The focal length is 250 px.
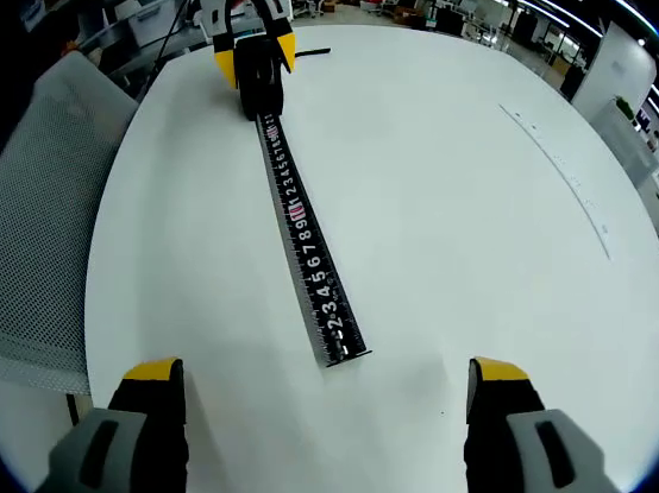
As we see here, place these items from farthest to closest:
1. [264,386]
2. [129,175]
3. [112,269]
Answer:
[129,175] > [112,269] > [264,386]

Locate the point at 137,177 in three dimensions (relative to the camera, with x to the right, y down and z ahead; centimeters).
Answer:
(-20.4, -7.3, 20.3)

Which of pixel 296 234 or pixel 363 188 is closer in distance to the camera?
pixel 296 234

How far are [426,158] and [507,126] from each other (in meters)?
0.199

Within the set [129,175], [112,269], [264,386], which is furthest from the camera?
[129,175]

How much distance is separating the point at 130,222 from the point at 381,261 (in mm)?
220

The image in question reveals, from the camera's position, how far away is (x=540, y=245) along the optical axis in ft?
0.586

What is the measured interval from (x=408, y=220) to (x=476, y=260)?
2.46 inches

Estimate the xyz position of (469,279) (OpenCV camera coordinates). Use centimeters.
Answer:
(10.2, 2.4, 16.2)

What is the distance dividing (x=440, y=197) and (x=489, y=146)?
0.130 meters

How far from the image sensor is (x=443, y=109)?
0.870ft

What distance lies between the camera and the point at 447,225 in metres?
0.183

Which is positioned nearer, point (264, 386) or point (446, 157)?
point (264, 386)

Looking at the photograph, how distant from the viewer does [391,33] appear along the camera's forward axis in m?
0.448

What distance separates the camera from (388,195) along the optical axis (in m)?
0.194

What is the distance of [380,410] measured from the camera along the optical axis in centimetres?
12.3

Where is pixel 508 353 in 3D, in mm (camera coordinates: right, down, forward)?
(130, 78, 136)

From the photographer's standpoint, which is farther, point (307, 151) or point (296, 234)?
point (307, 151)

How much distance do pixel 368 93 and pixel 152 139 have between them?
275mm

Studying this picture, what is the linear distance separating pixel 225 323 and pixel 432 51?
618mm

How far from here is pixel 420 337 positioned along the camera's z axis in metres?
0.144

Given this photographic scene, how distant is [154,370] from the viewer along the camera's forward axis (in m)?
0.078

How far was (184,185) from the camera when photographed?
0.643 ft
